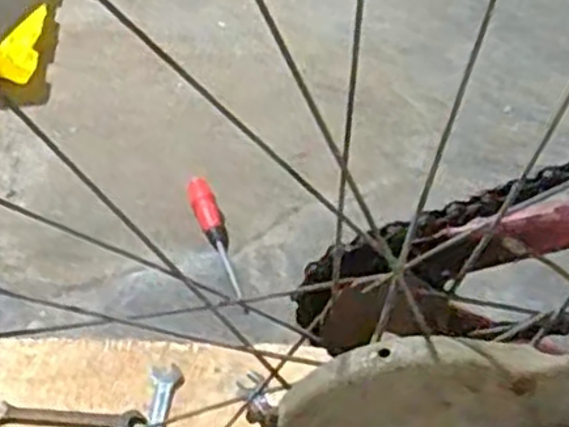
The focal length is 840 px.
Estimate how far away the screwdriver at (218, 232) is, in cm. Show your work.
Edge pixels: (191, 179), (243, 301)
Real size across the line of sight: about 16.4 cm
Apparent size = sqrt((243 - 191)^2 + (301 - 179)^2) = 133 px
Distance from the camera = focal length * real size / apparent size = 840 * 16.4 / 133 = 103.6 cm
